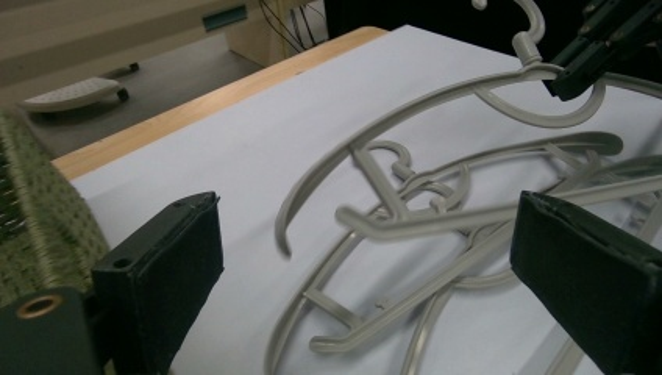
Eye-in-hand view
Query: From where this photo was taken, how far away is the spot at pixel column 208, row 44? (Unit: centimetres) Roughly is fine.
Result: Its depth is about 212 centimeters.
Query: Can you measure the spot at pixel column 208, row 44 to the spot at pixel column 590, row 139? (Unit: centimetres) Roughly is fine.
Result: About 222 centimeters.
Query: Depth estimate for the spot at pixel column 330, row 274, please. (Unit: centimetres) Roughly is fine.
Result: Depth: 29 centimeters.
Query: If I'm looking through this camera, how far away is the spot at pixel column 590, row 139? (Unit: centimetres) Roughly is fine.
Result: The depth is 37 centimeters.
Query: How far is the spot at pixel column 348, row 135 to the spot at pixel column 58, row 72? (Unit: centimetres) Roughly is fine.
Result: Around 124 centimeters, point to point.
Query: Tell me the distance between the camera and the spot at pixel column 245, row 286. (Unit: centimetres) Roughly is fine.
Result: Estimated at 28 centimeters.
